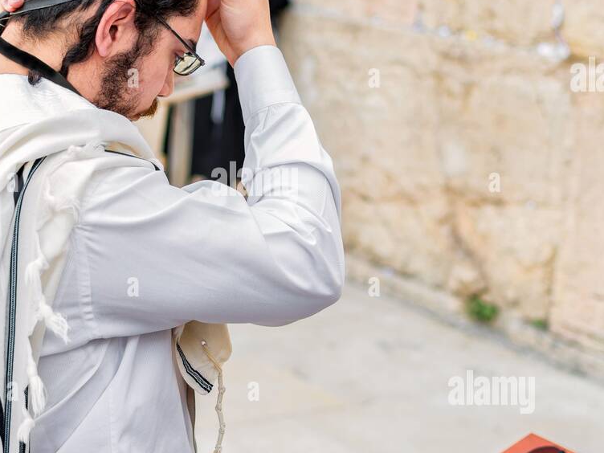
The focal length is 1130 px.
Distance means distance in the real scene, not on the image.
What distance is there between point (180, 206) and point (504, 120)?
371cm

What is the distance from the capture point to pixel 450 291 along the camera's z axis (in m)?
5.33

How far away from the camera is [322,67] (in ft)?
19.7

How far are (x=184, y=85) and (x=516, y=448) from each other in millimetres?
3943

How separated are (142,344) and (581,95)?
3455 mm

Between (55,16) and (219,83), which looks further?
(219,83)

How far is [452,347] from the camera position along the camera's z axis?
4.99m

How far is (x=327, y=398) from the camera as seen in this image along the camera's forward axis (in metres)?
4.37

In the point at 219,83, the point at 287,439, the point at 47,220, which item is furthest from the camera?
the point at 219,83

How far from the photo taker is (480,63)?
198 inches

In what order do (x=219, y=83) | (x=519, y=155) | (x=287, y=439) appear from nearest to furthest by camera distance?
(x=287, y=439) → (x=519, y=155) → (x=219, y=83)

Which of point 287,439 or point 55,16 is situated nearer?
point 55,16

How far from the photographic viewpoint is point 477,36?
5052 mm

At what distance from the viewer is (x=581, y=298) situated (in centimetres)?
473

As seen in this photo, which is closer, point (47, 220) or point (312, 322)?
point (47, 220)

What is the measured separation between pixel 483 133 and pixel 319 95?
1.25m

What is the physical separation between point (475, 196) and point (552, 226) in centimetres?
44

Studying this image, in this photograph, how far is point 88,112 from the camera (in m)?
1.45

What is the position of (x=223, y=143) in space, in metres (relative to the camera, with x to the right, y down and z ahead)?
(-0.46, -0.49, 6.63)

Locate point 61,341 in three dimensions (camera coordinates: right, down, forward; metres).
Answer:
(-0.30, 0.15, 1.42)

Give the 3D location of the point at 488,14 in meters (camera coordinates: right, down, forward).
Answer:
(0.81, -0.92, 4.99)

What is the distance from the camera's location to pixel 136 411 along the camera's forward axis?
1.47 m

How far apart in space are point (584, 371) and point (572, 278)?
15.2 inches
